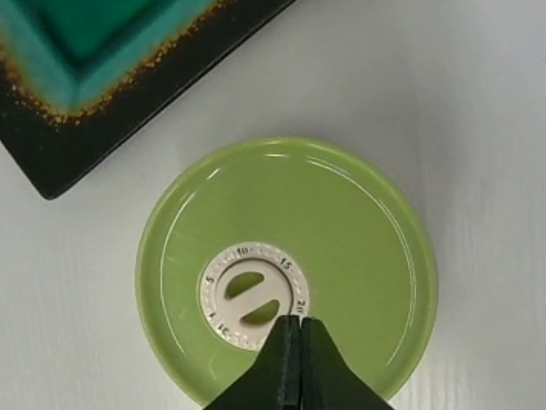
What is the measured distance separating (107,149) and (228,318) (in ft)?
0.345

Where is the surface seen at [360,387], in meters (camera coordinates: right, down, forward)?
(0.014, 0.030, 0.096)

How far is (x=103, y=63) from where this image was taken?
292 millimetres

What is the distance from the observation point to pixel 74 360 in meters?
0.323

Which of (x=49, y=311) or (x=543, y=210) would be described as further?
(x=49, y=311)

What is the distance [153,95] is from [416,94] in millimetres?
118

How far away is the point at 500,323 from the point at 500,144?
0.083 metres

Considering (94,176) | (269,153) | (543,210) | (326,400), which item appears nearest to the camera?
(326,400)

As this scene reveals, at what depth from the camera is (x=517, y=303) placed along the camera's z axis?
271 millimetres

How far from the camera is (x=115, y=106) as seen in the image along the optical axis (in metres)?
0.284

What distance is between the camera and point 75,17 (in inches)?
11.65

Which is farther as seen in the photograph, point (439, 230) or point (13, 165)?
point (13, 165)

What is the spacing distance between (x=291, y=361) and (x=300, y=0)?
21.2 cm

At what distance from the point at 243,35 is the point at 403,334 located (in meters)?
0.142

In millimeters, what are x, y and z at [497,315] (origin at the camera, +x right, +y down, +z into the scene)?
(106, 52, 273)

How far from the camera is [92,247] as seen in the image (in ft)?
1.033

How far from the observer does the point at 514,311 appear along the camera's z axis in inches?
10.69

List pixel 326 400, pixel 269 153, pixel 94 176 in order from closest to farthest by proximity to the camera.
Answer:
pixel 326 400 < pixel 269 153 < pixel 94 176

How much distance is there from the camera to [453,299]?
0.910 feet

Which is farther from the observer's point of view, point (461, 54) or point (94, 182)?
point (94, 182)

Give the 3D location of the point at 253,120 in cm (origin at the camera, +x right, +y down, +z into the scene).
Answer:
(-0.9, -4.0, 29.1)

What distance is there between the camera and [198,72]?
268 mm

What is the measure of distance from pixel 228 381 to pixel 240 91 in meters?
0.138
